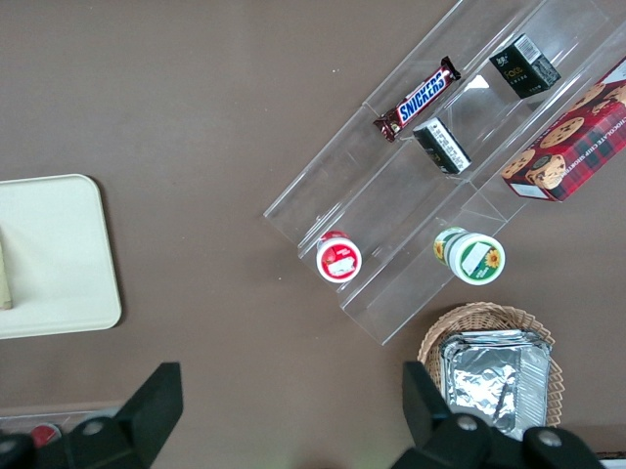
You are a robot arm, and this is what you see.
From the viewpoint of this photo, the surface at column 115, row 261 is 63.7 cm away.
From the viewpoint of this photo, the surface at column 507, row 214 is 60.0 cm away.
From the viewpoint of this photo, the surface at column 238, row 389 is 67.5 cm away.
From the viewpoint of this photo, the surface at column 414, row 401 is 12.2 cm away.
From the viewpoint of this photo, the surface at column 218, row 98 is 59.1 cm away.
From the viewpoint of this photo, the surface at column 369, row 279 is 60.1 cm away.
